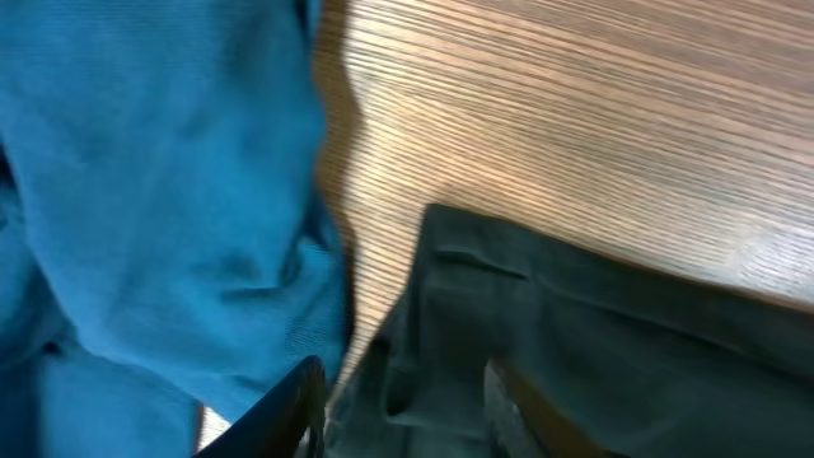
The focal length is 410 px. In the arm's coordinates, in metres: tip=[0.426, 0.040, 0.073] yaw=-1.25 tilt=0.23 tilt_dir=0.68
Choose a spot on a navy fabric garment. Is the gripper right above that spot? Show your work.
Navy fabric garment: at (171, 262)
Where the gripper would land: (419, 275)
Error right in the image ≈ -0.093 m
Error up in the image ≈ 0.006 m
Image right, in the arm's axes = (cos(yaw), sin(yaw)) = (cos(-1.25), sin(-1.25)) = (0.315, -0.949)
Image up, in the arm's axes = (-sin(yaw), cos(yaw)) = (0.949, 0.315)
Move = error right · image right + error up · image up = -0.093 · (0.315, -0.949) + 0.006 · (0.949, 0.315) = (-0.024, 0.090) m
Target = tip + move = (0.426, 0.040) + (-0.024, 0.090) = (0.402, 0.130) m
Length of the move = √((-0.024)² + 0.090²) = 0.093 m
Lined up (within 0.02 m)? 0.093 ≥ 0.02, so no
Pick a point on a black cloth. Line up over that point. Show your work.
Black cloth: at (665, 361)
Where the gripper would land: (419, 275)
Error right in the image ≈ 0.099 m
Error up in the image ≈ -0.034 m
Image right, in the arm's axes = (cos(yaw), sin(yaw)) = (cos(-1.25), sin(-1.25)) = (0.315, -0.949)
Image up, in the arm's axes = (-sin(yaw), cos(yaw)) = (0.949, 0.315)
Move = error right · image right + error up · image up = 0.099 · (0.315, -0.949) + (-0.034) · (0.949, 0.315) = (-0.001, -0.105) m
Target = tip + move = (0.426, 0.040) + (-0.001, -0.105) = (0.425, -0.065) m
Length of the move = √((-0.001)² + (-0.105)²) = 0.105 m
Lined up before moving (within 0.02 m)? 0.105 ≥ 0.02, so no
